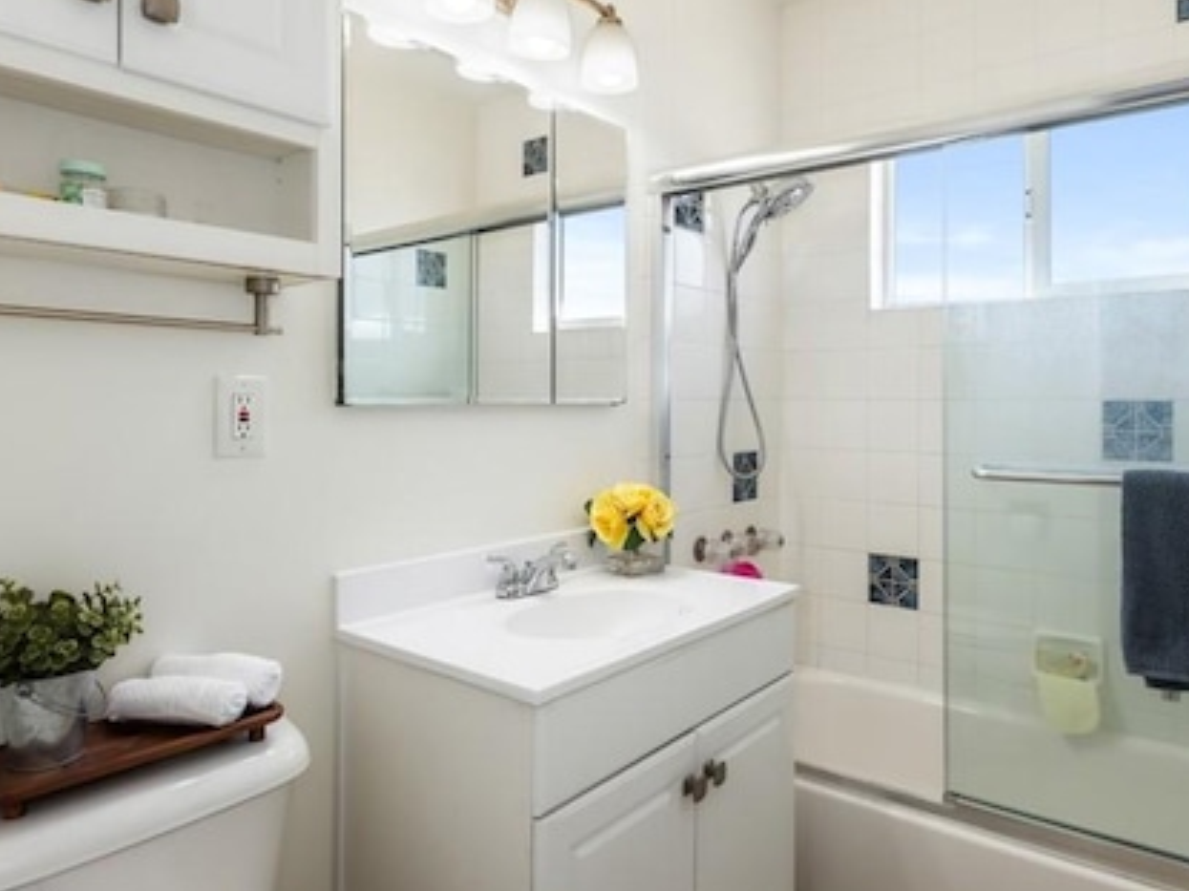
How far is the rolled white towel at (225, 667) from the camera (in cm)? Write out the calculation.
Endpoints: (158, 657), (280, 694)
True span ≈ 17.7 cm
Span in the image = √((280 − 158)² + (694 − 657)²) = 127 px
Focal length ≈ 840 px
Depth = focal length × true span ÷ span in the image = 840 × 17.7 ÷ 127 = 117.1 cm
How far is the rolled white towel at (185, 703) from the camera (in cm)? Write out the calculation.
Endpoints: (107, 696), (247, 704)
True span ≈ 17.8 cm
Span in the image = √((247 − 107)² + (704 − 696)²) = 140 px
Depth = focal length × true span ÷ span in the image = 840 × 17.8 ÷ 140 = 106.8 cm
